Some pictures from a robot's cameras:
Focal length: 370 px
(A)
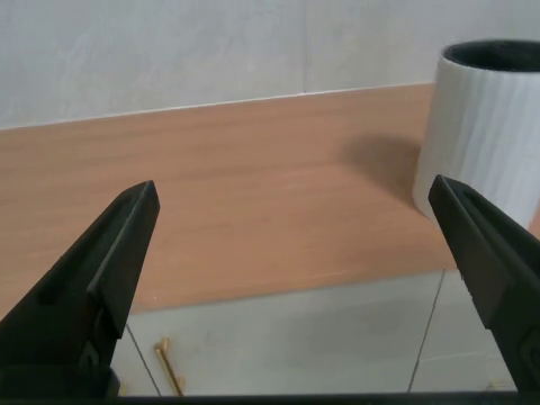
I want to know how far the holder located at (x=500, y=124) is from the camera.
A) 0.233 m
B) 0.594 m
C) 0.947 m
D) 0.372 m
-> D
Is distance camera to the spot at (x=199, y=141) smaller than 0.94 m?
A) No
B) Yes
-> B
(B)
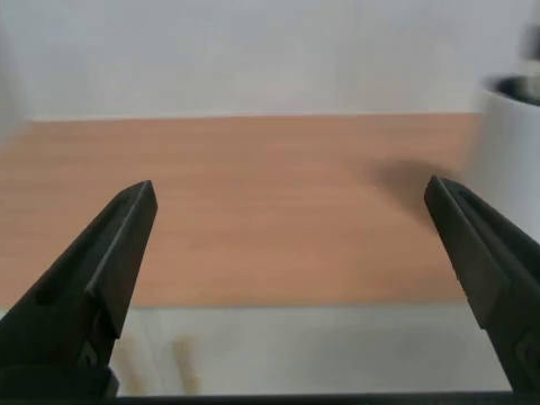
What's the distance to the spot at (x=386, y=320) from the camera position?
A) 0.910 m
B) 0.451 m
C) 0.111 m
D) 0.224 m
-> B
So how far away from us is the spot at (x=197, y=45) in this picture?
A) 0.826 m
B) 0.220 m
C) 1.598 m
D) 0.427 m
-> A
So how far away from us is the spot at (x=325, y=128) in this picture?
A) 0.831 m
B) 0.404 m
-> A
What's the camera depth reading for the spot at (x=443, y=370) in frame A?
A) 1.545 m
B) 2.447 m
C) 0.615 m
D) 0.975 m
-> C
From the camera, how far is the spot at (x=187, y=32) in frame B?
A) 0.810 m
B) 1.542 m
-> A
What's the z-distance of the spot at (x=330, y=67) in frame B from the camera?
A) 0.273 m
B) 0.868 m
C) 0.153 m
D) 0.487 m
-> B
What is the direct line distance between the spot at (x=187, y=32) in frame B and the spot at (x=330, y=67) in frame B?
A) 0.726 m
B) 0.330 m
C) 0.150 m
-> B
